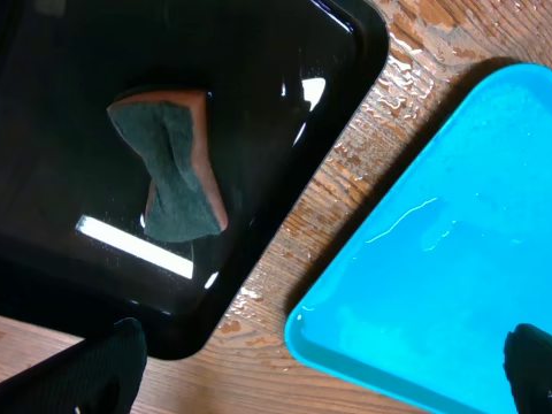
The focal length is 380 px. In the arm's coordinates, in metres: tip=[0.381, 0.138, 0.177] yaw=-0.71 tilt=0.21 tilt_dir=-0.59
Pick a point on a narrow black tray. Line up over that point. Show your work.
Narrow black tray: pixel (291, 127)
Where the gripper would land: (273, 149)
Gap right in the image ≈ 0.012 m
Gap up in the image ≈ 0.015 m
Image right, in the arm's axes = (cos(yaw), sin(yaw)) = (cos(-0.71), sin(-0.71)) = (0.758, -0.652)
Image up, in the arm's axes = (-sin(yaw), cos(yaw)) = (0.652, 0.758)
Move = gap right × image right + gap up × image up = 0.012 × (0.758, -0.652) + 0.015 × (0.652, 0.758) = (0.019, 0.004) m
Target = tip + move = (0.381, 0.138) + (0.019, 0.004) = (0.400, 0.142) m
Distance to move = √(0.019² + 0.004²) = 0.019 m
Lined up to begin with (within 0.02 m)? 0.019 < 0.02, so yes
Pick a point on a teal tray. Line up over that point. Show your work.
Teal tray: pixel (510, 230)
Where the gripper would land: (273, 149)
Gap right in the image ≈ 0.200 m
Gap up in the image ≈ -0.081 m
Image right, in the arm's axes = (cos(yaw), sin(yaw)) = (cos(-0.71), sin(-0.71)) = (0.758, -0.652)
Image up, in the arm's axes = (-sin(yaw), cos(yaw)) = (0.652, 0.758)
Move = gap right × image right + gap up × image up = 0.200 × (0.758, -0.652) + (-0.081) × (0.652, 0.758) = (0.099, -0.192) m
Target = tip + move = (0.381, 0.138) + (0.099, -0.192) = (0.480, -0.054) m
Distance to move = √(0.099² + (-0.192)²) = 0.216 m
Lined up to begin with (within 0.02 m)? 0.216 ≥ 0.02, so no
